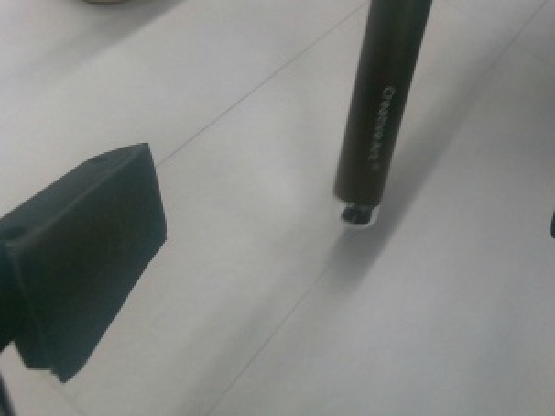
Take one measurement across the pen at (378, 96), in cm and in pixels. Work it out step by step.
Physical size ≈ 1.8 cm
Edge pixels: (354, 90), (405, 103)
Apparent size = √((405 - 354)² + (103 - 90)²) = 53 px
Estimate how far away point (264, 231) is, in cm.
18.0
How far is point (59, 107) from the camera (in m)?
0.195
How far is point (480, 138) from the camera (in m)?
0.224
